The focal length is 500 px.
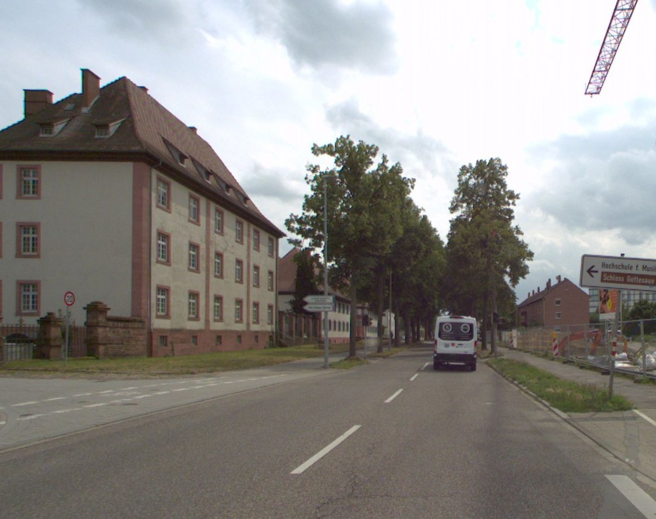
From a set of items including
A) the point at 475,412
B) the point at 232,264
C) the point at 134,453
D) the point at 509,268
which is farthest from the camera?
the point at 232,264

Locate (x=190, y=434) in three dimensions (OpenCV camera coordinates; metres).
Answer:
(-2.07, 2.75, 8.47)

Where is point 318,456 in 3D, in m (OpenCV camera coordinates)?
(-0.10, 2.43, 6.27)

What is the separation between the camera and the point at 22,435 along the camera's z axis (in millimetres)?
9154

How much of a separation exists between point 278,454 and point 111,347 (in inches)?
986

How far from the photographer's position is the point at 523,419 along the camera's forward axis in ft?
28.2

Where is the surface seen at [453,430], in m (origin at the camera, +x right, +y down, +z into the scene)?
(2.01, 2.71, 7.67)

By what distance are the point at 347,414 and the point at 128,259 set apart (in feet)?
85.1

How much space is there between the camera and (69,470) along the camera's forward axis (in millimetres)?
6555

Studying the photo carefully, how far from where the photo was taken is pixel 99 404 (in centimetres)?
1250

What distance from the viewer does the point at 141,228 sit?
33.0 meters

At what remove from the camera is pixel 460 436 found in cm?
724

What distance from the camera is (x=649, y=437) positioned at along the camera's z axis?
641 centimetres

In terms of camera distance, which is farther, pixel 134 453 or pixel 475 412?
pixel 475 412

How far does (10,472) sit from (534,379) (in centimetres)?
1442

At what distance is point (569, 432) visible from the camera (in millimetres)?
7186

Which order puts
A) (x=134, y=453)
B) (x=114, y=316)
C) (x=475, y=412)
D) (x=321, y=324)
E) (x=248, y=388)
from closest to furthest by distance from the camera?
(x=134, y=453)
(x=475, y=412)
(x=248, y=388)
(x=114, y=316)
(x=321, y=324)

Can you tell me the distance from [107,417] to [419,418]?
5917mm

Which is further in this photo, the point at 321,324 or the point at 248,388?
the point at 321,324

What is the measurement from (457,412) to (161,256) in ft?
92.9

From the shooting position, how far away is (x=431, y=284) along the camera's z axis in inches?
2463

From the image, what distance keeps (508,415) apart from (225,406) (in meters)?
6.09
